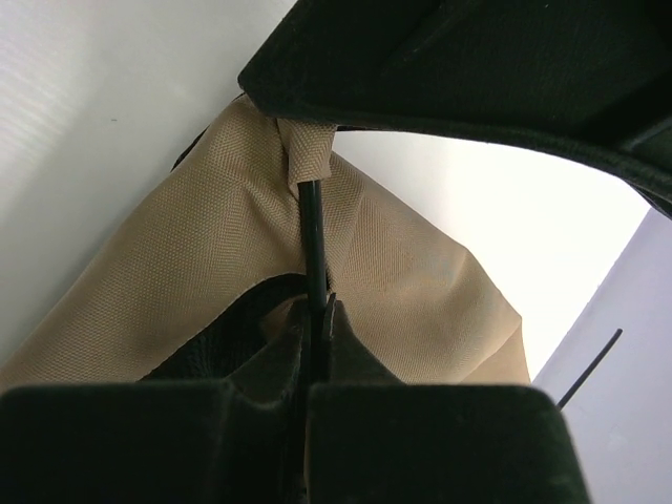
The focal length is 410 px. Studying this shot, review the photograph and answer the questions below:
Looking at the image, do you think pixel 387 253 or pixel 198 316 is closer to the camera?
pixel 198 316

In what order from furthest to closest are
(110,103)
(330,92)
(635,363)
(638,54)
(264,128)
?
1. (635,363)
2. (110,103)
3. (264,128)
4. (330,92)
5. (638,54)

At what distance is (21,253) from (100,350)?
0.12m

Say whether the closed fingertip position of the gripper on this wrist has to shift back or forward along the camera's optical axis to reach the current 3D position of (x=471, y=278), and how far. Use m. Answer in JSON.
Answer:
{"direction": "forward", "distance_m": 0.060}

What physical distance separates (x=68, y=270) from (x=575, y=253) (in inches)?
20.78

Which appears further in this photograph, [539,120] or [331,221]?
[331,221]

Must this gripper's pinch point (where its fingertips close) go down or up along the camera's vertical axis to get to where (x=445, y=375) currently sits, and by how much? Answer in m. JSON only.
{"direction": "down", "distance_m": 0.039}

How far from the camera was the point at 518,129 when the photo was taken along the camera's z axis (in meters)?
0.08

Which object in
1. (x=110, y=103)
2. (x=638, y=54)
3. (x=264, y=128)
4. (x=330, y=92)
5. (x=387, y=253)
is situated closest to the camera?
(x=638, y=54)

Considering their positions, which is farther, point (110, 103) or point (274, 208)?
point (110, 103)

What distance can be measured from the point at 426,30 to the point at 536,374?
24.14 inches

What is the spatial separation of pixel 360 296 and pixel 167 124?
137 mm

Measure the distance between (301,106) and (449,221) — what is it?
28.1cm

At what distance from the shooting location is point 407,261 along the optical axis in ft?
0.55

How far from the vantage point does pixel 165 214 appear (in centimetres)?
11.8

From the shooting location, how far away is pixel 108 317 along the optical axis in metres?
0.12

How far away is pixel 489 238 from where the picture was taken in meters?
0.40

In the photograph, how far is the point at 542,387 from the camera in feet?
1.93

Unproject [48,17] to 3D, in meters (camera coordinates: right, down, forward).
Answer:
(-0.122, -0.099, 0.171)

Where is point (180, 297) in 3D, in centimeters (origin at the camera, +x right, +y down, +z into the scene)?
(-4.7, 1.3, 12.1)

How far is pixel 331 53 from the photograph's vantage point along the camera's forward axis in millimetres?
89

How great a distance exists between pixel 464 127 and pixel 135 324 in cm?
10.5

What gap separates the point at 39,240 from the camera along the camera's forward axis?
0.653 feet

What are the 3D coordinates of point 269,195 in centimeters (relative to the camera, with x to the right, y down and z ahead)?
(-2.0, -1.7, 11.8)

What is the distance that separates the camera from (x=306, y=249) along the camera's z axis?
0.387 feet

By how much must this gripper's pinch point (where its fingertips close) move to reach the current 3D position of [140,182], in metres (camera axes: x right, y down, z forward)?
(-0.098, -0.057, 0.065)

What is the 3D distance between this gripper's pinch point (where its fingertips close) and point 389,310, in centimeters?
3.8
